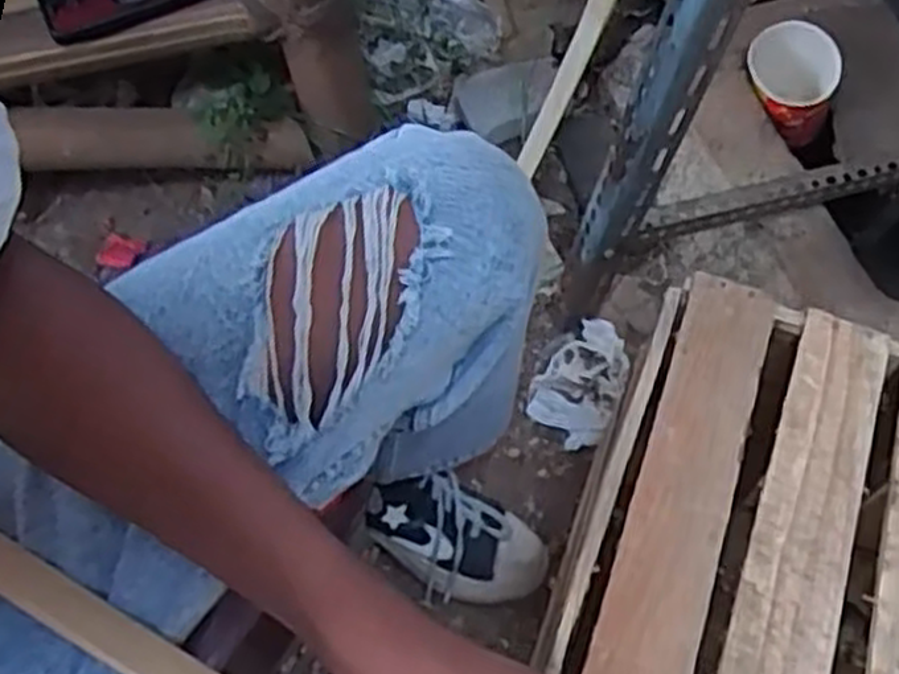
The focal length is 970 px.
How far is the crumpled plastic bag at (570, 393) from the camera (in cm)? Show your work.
Opposite edges: (608, 321), (556, 431)
Actual size ≈ 12.4 cm
Apparent size = √((608 - 556)² + (431 - 321)²) = 122 px
Distance from the camera = focal length × actual size / apparent size = 970 × 12.4 / 122 = 98.6 cm
